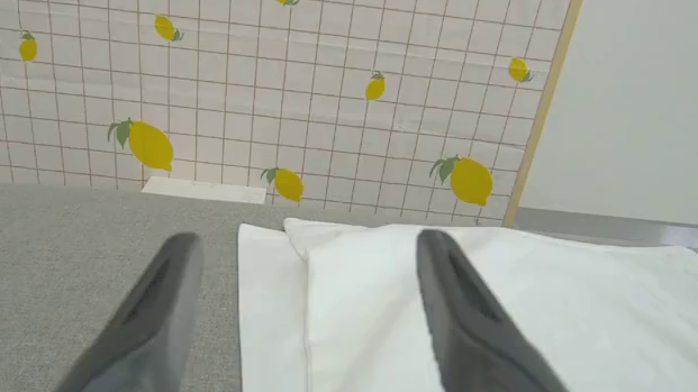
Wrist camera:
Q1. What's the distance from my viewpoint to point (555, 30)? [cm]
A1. Around 95.2 centimetres.

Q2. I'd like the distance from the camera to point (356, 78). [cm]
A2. I'd say 96.6 centimetres.

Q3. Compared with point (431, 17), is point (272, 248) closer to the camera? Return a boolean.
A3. True

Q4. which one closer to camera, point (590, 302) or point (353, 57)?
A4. The nearer one is point (590, 302).

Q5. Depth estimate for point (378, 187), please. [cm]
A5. Roughly 105.8 centimetres.

